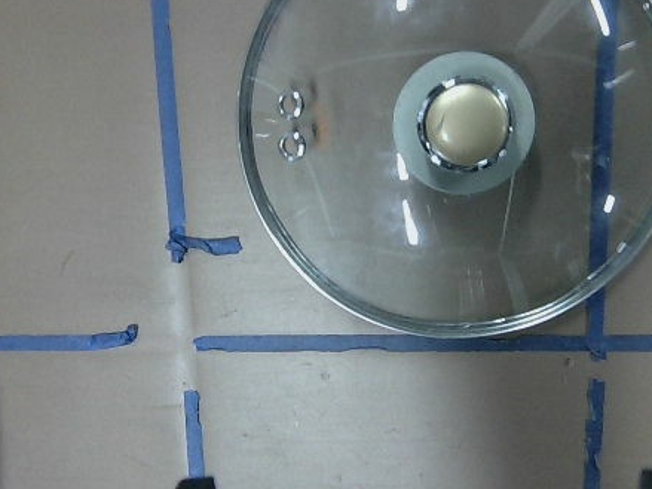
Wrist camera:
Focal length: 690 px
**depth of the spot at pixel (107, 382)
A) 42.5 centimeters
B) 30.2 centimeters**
A) 42.5 centimeters

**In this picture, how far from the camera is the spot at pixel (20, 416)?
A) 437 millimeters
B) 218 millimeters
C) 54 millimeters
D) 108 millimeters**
A) 437 millimeters

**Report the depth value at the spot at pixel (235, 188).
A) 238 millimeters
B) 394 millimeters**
B) 394 millimeters

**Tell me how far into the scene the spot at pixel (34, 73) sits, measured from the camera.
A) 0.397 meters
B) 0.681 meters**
A) 0.397 meters

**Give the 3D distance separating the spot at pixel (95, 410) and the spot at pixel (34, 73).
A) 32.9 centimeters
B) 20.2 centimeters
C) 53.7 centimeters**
B) 20.2 centimeters

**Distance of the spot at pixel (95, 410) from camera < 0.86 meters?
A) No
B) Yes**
B) Yes

